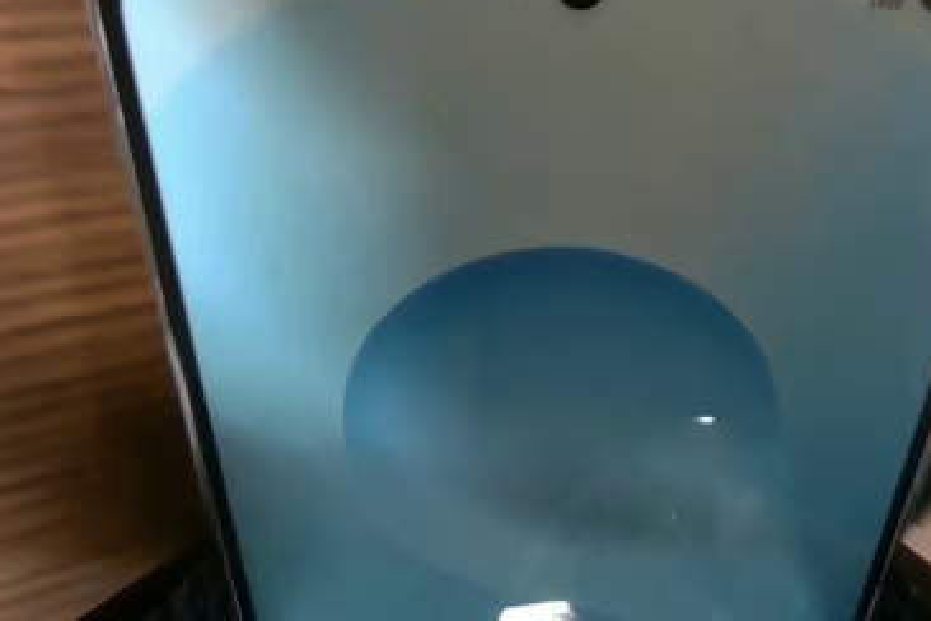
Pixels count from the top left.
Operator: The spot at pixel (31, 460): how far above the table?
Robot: 0 millimeters.
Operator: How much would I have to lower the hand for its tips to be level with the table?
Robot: 20 millimeters.
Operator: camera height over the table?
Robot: 75 millimeters.
